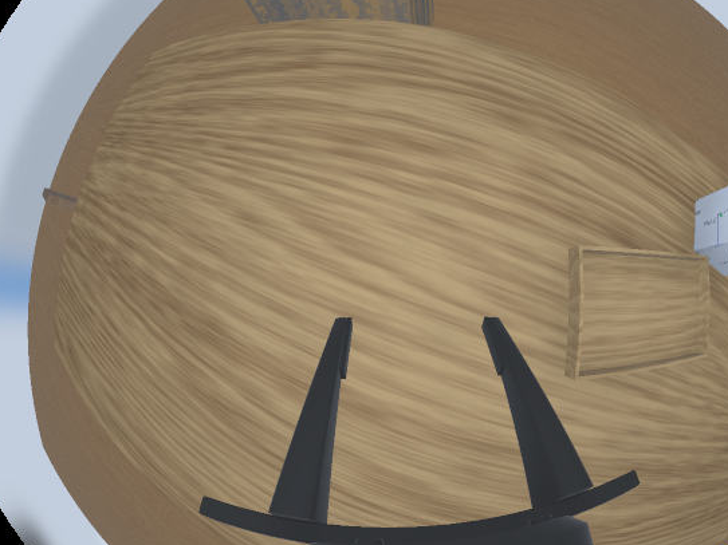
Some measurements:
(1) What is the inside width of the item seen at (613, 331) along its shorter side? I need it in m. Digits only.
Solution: 0.08
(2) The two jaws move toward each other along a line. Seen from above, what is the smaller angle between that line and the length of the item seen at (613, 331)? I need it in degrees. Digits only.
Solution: 2
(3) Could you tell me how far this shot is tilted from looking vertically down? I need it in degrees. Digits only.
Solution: 14
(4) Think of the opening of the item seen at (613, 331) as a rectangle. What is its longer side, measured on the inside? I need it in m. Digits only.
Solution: 0.15
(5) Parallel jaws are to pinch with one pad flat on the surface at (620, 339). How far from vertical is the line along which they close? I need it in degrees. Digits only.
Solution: 0
